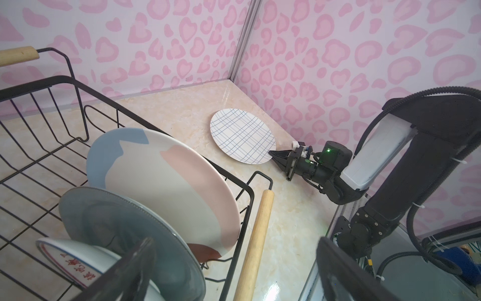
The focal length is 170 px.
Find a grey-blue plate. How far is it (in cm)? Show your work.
Pixel: (94, 211)
Edge pixels: (64, 194), (205, 285)
Apparent size = √((205 - 64)² + (285 - 194)²) = 168 px
True size ≈ 19.6 cm
Distance from the camera = focal length × true size / apparent size = 170 × 19.6 / 168 = 19.8 cm
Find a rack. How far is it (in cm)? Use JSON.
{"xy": [44, 151], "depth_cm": 37.3}
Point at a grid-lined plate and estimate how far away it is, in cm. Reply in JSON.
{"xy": [243, 136], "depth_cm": 63.3}
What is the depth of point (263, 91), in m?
0.842
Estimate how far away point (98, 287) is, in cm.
6.1
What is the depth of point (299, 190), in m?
0.561
